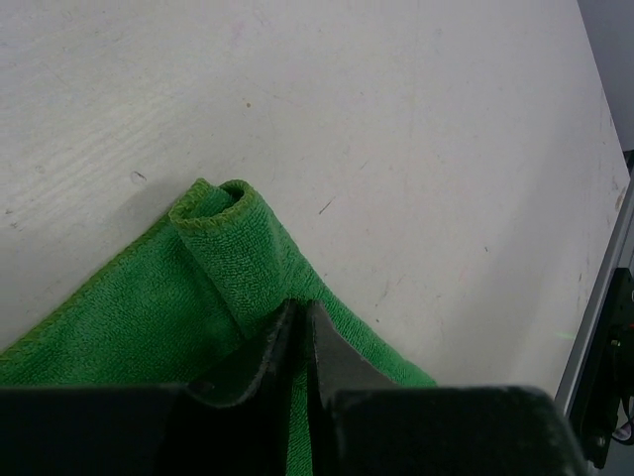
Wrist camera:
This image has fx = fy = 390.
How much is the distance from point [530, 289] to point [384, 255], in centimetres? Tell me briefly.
Estimated: 17 cm.

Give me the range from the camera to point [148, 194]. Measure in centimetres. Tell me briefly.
Looks like 14 cm.

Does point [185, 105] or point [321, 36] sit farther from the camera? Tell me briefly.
Point [321, 36] is the farther one.

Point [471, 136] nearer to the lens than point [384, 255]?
no

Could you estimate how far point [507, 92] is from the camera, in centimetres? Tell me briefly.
30 cm, roughly.

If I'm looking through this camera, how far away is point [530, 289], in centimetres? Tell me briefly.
The camera is 31 cm from point [530, 289].

